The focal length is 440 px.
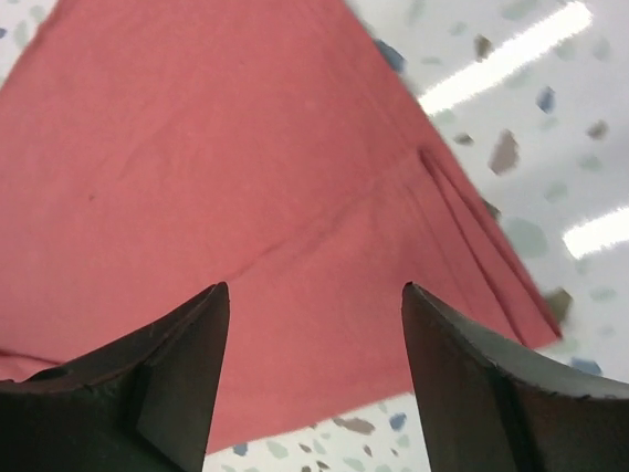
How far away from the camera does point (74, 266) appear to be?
0.397 m

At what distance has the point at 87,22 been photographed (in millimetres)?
320

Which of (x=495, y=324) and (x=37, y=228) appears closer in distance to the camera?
(x=495, y=324)

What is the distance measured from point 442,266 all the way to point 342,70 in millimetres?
128

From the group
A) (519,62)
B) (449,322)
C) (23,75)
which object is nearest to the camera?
(449,322)

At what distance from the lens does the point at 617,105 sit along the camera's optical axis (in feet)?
0.653

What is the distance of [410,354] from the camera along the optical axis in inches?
5.22

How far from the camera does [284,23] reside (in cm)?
25.7

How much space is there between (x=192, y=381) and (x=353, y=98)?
0.634 ft

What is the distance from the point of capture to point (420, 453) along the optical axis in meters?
0.291

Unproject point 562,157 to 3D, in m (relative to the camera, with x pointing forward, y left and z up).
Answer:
(0.214, -0.123, 0.039)

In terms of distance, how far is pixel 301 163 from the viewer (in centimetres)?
27.6

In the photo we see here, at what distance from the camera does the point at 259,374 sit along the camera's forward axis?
334 mm

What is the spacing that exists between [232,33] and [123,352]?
241 mm

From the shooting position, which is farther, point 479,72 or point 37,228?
point 37,228

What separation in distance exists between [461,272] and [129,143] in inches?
10.12

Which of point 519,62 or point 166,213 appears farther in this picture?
point 166,213

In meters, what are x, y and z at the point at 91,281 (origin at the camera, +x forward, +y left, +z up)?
(0.392, 0.202, -0.041)

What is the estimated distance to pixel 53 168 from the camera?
376 millimetres

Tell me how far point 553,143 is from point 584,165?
18 millimetres

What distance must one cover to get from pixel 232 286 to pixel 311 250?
0.074m

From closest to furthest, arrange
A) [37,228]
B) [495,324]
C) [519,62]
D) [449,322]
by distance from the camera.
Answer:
[449,322]
[519,62]
[495,324]
[37,228]

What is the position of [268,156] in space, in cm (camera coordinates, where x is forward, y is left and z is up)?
(28.4, 3.0, 5.2)
